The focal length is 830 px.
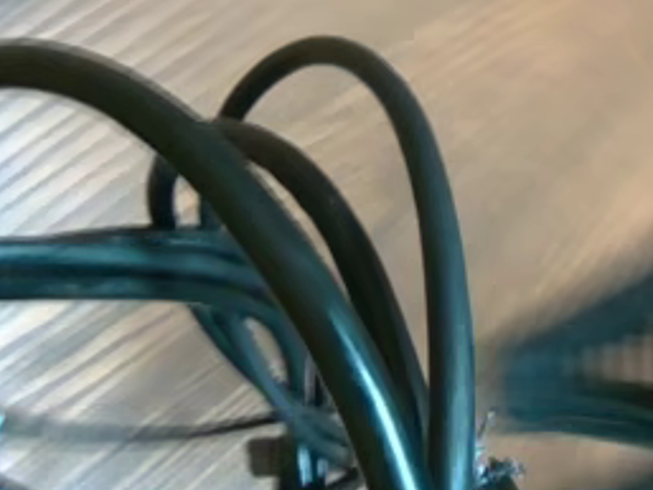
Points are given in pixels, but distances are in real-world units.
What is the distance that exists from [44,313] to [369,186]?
18.1cm

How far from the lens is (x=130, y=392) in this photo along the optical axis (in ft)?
1.243

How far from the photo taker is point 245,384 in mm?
409

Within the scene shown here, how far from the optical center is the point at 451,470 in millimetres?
74

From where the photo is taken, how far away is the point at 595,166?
57.7 cm

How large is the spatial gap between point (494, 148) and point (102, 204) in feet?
0.825

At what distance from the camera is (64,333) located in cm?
36.7

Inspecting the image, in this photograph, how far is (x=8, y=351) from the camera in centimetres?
35.4

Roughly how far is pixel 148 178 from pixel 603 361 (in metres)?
0.263

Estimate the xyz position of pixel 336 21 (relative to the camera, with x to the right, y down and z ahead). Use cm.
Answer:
(0.7, -12.6, 46.4)

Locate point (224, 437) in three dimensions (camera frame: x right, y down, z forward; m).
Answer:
(-0.045, 0.090, 0.400)

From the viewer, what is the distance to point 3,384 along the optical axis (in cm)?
35.3

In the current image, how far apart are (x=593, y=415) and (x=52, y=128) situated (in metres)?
0.283

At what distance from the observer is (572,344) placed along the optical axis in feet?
0.530

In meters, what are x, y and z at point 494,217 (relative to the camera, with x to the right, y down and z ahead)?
(0.107, -0.018, 0.514)

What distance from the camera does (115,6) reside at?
15.55 inches

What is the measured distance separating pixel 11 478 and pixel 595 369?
266mm

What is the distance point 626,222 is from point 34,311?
1.354 feet
